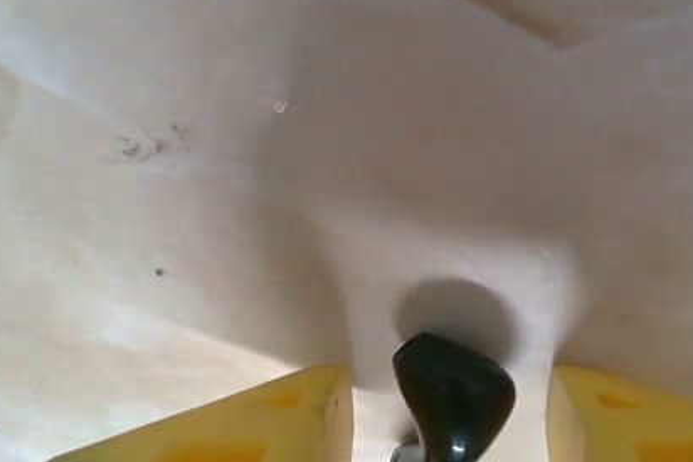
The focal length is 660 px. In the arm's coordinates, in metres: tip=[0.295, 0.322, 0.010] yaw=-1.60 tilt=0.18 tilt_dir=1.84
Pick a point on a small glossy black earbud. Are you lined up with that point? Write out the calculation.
Small glossy black earbud: at (458, 392)
Going straight down, the gripper lands at: (450, 396)
Gap right in the picture ~ 0.002 m
Gap up in the picture ~ 0.007 m
Picture right, in the arm's axes = (cos(yaw), sin(yaw)) = (cos(-1.60), sin(-1.60)) = (-0.029, -1.000)
Picture up, in the arm's axes = (-sin(yaw), cos(yaw)) = (1.000, -0.029)
Move = gap right * picture right + gap up * picture up = 0.002 * (-0.029, -1.000) + 0.007 * (1.000, -0.029) = (0.007, -0.002) m
Target = tip + move = (0.295, 0.322) + (0.007, -0.002) = (0.302, 0.320) m
Length of the move = sqrt(0.007**2 + (-0.002)**2) = 0.007 m
Lined up (within 0.02 m)? 0.007 < 0.02, so yes
